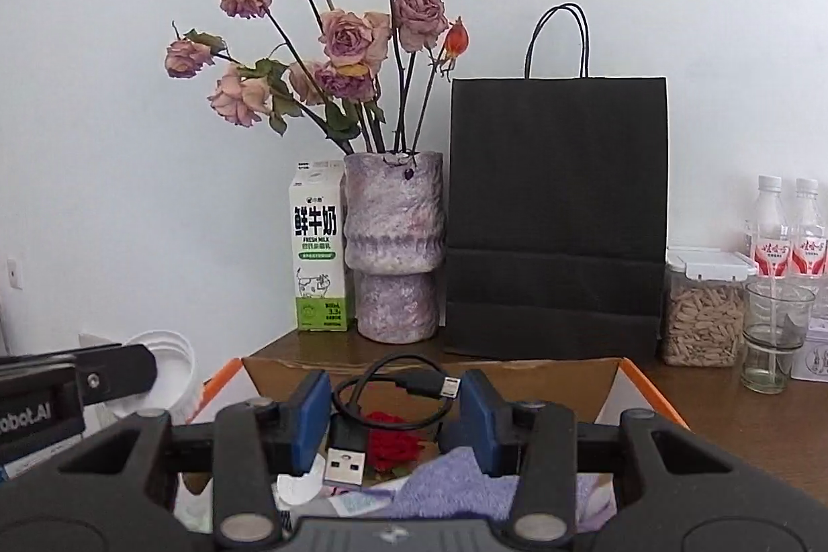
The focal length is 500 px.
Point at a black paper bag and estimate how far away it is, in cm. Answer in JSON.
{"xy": [557, 215], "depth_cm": 53.5}
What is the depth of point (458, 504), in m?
0.19
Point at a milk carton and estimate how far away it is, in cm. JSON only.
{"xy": [319, 248], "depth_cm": 66.8}
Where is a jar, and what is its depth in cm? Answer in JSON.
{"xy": [702, 312], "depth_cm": 48.7}
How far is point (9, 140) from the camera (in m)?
1.11
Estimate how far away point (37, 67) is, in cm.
100.2
